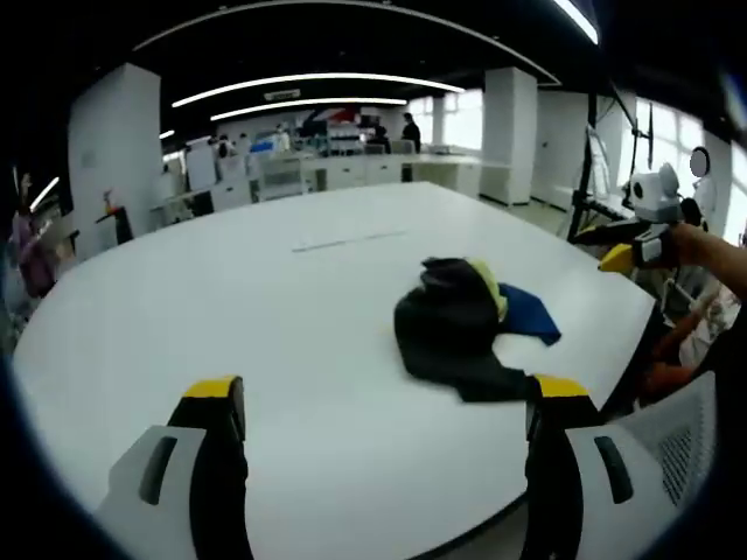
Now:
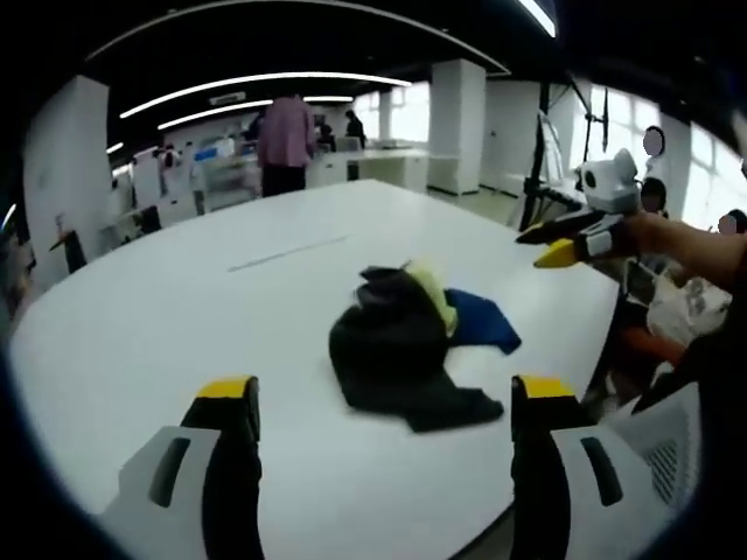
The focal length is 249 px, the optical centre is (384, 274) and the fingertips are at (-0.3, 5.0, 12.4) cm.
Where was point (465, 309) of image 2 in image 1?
[514, 302]
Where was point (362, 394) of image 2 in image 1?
[421, 365]
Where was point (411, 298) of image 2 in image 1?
[470, 284]
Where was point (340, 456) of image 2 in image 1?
[394, 419]
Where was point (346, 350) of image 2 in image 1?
[409, 324]
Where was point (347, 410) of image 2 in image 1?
[406, 377]
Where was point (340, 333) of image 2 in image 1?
[405, 308]
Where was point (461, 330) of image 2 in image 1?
[510, 319]
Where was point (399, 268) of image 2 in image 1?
[459, 258]
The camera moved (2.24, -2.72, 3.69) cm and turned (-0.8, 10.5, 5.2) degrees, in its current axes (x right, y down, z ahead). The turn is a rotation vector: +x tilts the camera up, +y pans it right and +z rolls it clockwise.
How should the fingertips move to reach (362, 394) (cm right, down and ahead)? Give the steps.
In image 1: (421, 365)
Lens distortion: too large to triangulate
Depth by eye ≈ 22.5 cm
Right of the camera ≈ -2.1 cm
Down from the camera ≈ 11.9 cm
From the fingertips = (right, down, depth) − fingertips = (-2.1, 11.9, 22.5) − (-0.3, 5.0, 12.4) = (-1.8, 6.9, 10.1) cm
If I closed now, would that point be between the fingertips? no
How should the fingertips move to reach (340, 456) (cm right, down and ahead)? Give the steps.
In image 1: (394, 419)
Lens distortion: too large to triangulate
Depth by eye ≈ 17.8 cm
Right of the camera ≈ -4.0 cm
Down from the camera ≈ 16.5 cm
From the fingertips = (right, down, depth) − fingertips = (-4.0, 16.5, 17.8) − (-0.3, 5.0, 12.4) = (-3.7, 11.5, 5.4) cm
If I closed now, would that point be between the fingertips? no
